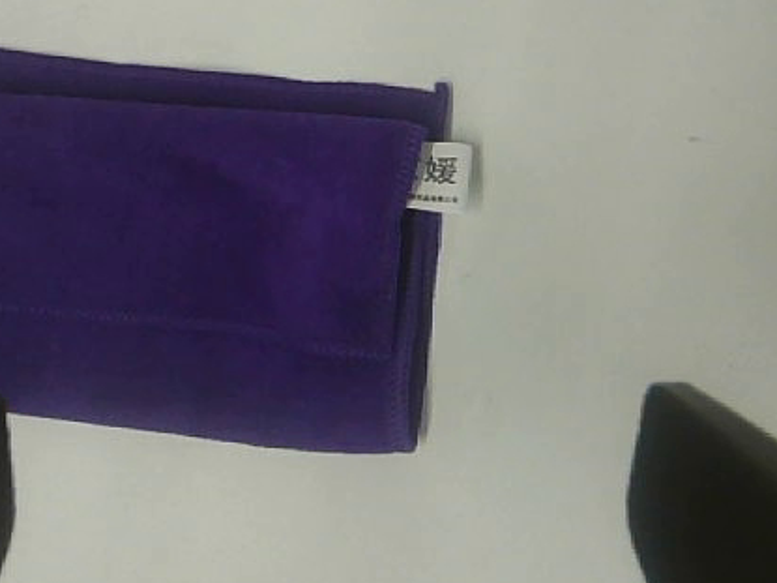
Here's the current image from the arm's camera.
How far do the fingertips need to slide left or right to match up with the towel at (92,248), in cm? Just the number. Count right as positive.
-7.4

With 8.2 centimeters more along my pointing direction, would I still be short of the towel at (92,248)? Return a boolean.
True

